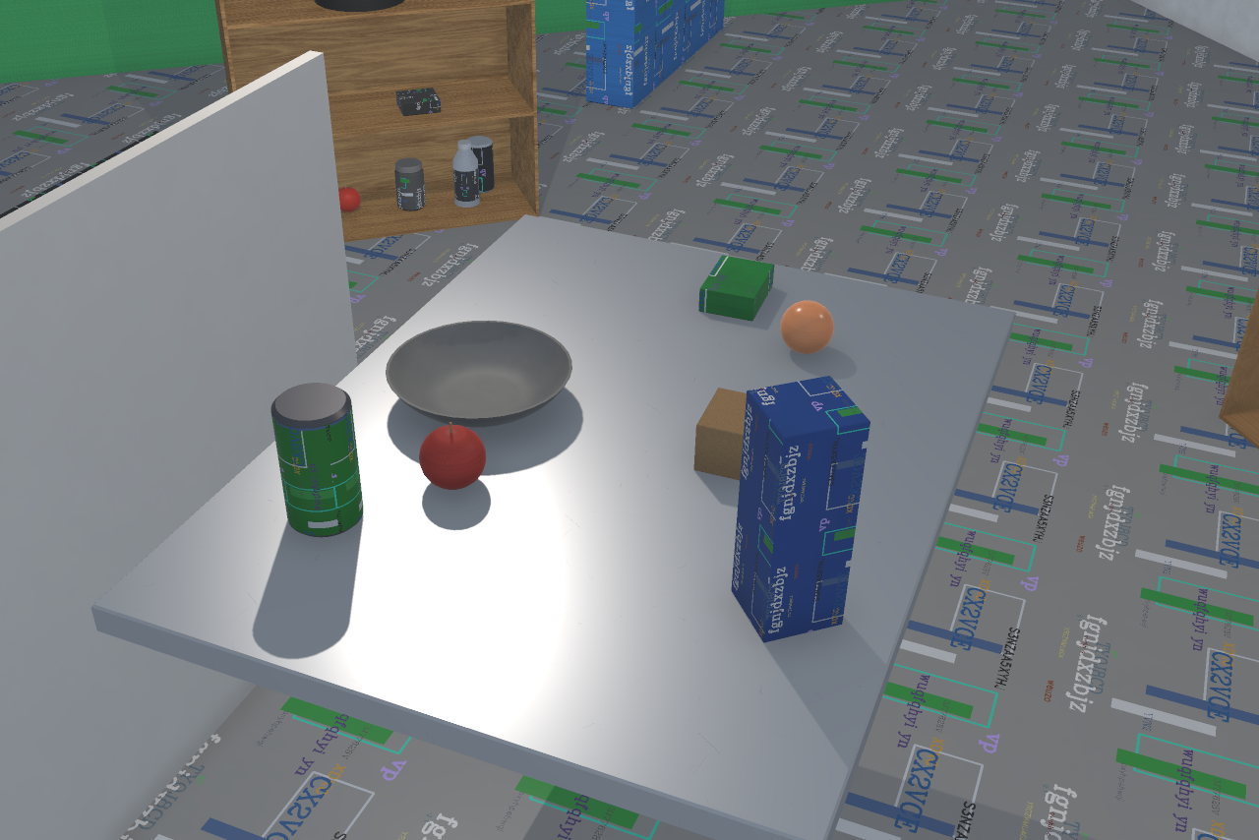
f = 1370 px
What's the straight distance from the can at (318, 458) over to the ball at (807, 327)? I need it in inches.
21.3 inches
Looking at this photo, is the ball at (807, 327) farther from the camera than the box at (798, 506)? Answer yes or no.
yes
Estimate depth: the can at (318, 458). I need it in inches.
44.8 inches
Point (425, 61) or point (334, 426), farther from camera?
point (425, 61)
Distance of point (825, 514) from the lens? I need it in inches.
40.6 inches
what is distance of point (845, 565) to the camera
I need it in inches.
42.1 inches
Need depth of point (296, 468) from the camera. I need it in inches.
45.0 inches
